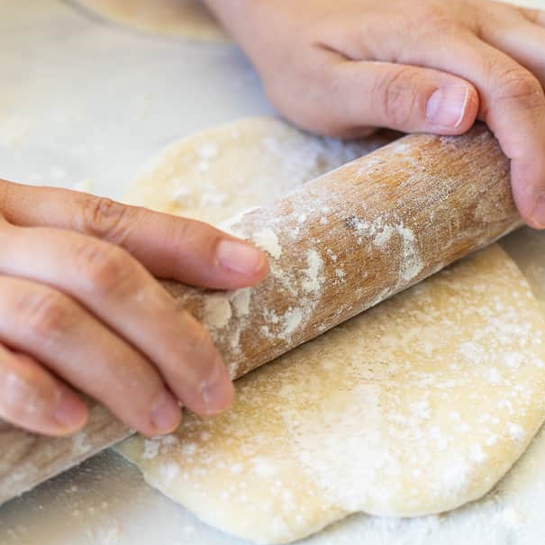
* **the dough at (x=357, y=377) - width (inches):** 6
